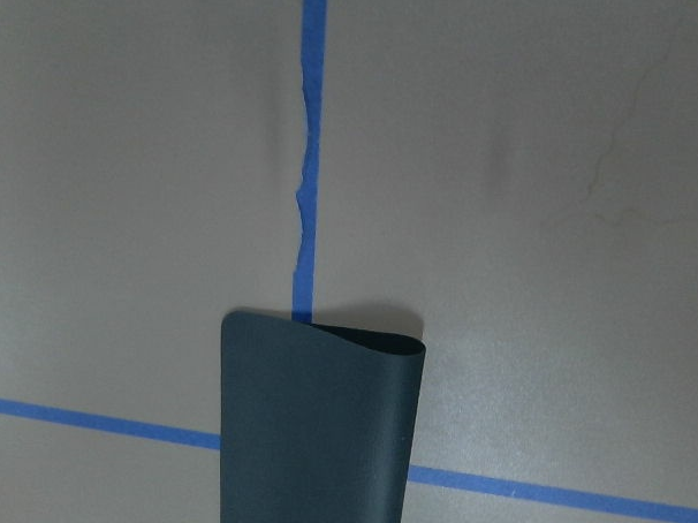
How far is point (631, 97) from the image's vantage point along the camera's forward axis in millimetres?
206

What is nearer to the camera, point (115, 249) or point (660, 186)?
point (660, 186)

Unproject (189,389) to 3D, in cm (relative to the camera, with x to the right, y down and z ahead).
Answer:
(-8.5, 6.8, 28.2)

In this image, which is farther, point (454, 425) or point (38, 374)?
point (38, 374)

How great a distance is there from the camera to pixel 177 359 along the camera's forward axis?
0.278 meters

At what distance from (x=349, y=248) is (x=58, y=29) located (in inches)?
6.39

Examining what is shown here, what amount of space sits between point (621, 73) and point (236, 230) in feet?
0.571

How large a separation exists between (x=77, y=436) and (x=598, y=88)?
32.1cm

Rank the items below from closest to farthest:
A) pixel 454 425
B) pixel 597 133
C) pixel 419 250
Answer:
1. pixel 597 133
2. pixel 419 250
3. pixel 454 425

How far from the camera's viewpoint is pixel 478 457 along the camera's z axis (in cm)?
26.5

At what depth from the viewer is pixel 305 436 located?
26.4cm

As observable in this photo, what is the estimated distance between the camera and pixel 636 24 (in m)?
0.199

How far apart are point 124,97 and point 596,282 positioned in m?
0.224

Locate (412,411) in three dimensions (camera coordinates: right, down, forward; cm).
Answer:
(2.9, 6.9, 24.3)

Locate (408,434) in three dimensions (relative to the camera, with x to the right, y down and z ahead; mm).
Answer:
(27, 80, 246)

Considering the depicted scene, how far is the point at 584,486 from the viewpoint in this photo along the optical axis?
0.259m

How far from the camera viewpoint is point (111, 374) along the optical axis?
0.288 metres

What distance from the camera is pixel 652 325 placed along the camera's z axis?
231 millimetres

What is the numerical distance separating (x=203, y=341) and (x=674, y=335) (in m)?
0.220

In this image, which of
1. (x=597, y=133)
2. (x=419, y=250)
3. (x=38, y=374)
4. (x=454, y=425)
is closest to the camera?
(x=597, y=133)

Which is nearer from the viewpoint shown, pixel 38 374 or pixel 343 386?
pixel 343 386

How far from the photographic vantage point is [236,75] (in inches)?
8.97

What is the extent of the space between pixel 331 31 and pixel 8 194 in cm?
18.1
